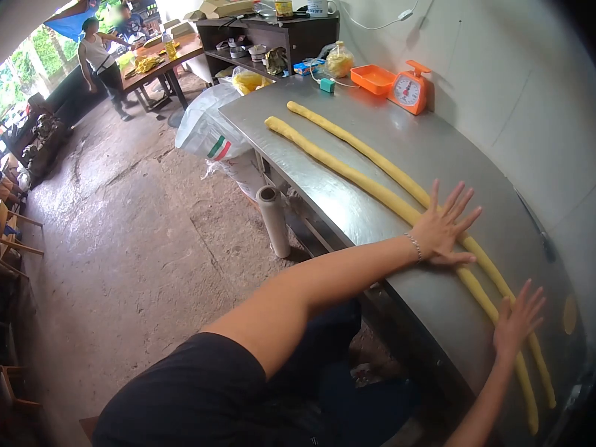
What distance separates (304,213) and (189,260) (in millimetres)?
804

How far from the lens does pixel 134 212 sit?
1378mm

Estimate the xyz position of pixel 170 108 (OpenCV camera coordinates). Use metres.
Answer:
(-1.435, -1.333, 2.089)

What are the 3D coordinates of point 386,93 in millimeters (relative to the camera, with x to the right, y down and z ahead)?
(310, -438, 645)

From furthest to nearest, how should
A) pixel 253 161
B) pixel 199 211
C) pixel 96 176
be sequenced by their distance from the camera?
1. pixel 96 176
2. pixel 199 211
3. pixel 253 161

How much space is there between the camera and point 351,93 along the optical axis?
693mm

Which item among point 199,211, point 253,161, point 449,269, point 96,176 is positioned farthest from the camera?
point 96,176

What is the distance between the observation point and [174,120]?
1907 mm

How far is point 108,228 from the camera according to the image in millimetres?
1310

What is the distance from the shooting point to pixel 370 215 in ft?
1.515

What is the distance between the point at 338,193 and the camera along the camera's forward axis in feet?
1.607

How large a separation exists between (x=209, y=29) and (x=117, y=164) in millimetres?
1602

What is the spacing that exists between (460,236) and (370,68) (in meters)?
0.680

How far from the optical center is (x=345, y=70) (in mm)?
691

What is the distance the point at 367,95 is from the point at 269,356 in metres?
0.800

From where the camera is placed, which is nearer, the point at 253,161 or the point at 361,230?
the point at 361,230

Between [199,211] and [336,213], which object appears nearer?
[336,213]

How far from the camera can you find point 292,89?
2.292 feet

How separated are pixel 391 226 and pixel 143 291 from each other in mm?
1342

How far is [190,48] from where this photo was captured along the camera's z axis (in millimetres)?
2429

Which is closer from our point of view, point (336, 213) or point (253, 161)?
point (336, 213)

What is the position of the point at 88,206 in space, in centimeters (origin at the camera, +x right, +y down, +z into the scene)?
(-190.3, -15.7, 143.3)

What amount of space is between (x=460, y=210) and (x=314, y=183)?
0.331 meters
